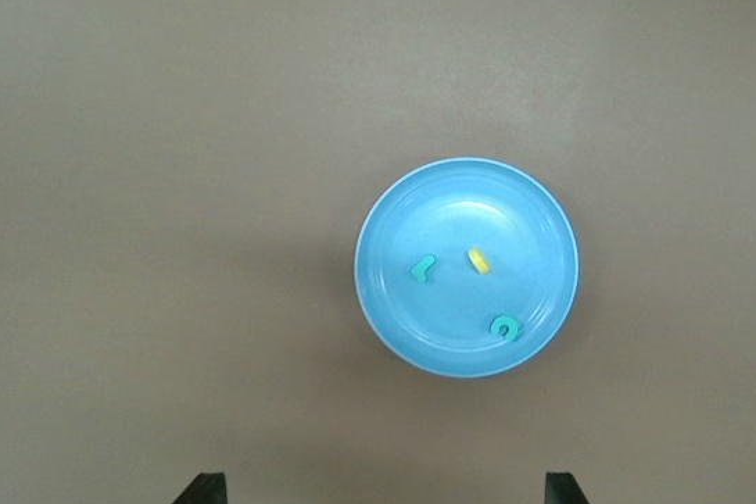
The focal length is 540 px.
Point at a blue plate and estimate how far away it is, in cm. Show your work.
Position in the image: (459, 320)
Edge pixels: (388, 189), (543, 344)
Size in the image = sqrt((543 - 388)^2 + (344 - 189)^2) = 219 px
Physical size: about 19.7 cm
Distance = focal length * physical size / size in the image = 540 * 19.7 / 219 = 48.6 cm
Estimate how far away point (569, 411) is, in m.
0.52
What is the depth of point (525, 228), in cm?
48.7
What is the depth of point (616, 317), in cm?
50.3
